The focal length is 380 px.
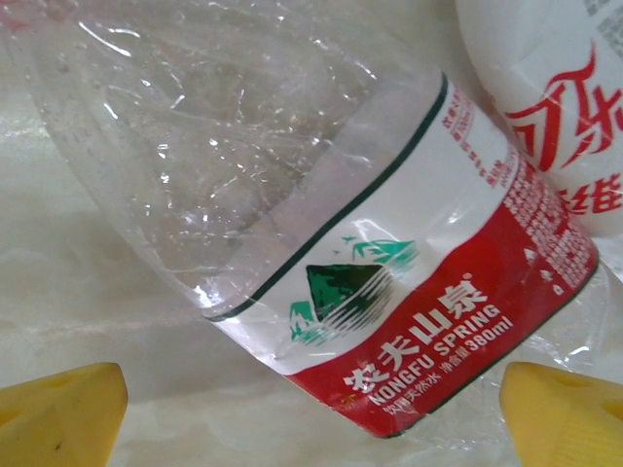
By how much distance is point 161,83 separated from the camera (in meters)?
0.09

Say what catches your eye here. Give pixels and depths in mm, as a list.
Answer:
- red-and-white label [389, 292]: 79 mm

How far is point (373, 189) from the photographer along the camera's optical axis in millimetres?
69

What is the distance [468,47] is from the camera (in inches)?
3.69

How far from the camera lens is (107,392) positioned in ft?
0.28

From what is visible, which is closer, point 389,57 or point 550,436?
point 550,436

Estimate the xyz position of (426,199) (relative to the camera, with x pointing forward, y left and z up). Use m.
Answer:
(0.072, -0.022, 0.007)

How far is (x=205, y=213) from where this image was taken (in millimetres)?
105

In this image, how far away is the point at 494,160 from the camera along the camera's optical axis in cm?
7.5

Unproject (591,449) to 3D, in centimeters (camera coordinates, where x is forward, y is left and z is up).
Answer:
(6.6, -4.8, -3.7)

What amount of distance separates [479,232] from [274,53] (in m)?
0.06

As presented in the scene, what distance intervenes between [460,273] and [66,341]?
111 millimetres

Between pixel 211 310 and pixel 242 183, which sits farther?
pixel 242 183

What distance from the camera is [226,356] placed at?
12.4cm

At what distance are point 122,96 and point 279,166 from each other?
0.137ft

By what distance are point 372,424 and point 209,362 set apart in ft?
0.18

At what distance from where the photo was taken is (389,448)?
0.508 feet
